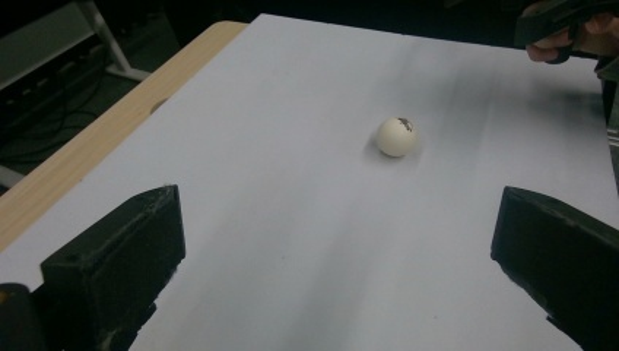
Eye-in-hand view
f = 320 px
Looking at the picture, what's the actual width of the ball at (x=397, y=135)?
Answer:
Best guess: 0.042 m.
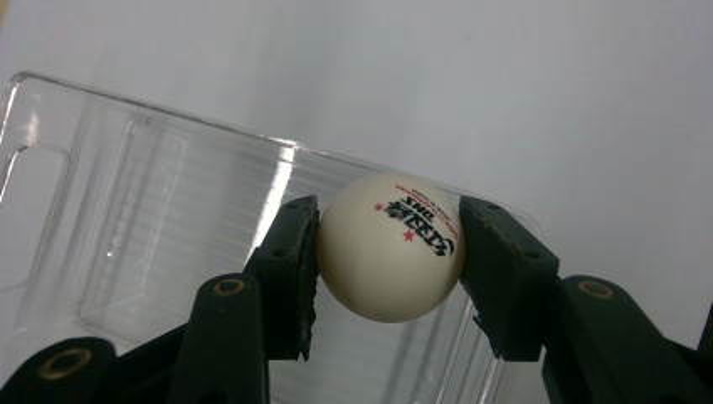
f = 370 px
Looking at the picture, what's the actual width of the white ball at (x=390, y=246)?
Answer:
Best guess: 0.033 m.
